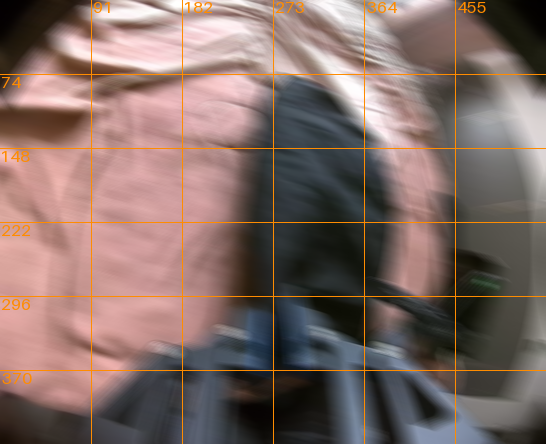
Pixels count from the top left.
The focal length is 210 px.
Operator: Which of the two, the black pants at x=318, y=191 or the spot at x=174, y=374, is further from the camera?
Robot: The black pants at x=318, y=191.
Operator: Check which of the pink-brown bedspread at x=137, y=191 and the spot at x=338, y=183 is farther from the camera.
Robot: The spot at x=338, y=183.
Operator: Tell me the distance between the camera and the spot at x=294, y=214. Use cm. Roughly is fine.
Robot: 12 cm.
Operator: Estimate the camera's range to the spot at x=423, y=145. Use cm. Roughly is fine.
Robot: 51 cm.
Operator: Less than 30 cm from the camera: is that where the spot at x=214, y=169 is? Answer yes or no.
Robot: Yes.
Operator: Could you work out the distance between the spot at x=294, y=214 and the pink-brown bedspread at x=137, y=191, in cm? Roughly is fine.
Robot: 10 cm.
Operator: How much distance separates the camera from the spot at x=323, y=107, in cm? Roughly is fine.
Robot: 18 cm.
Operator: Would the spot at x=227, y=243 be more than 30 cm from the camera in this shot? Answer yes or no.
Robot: No.
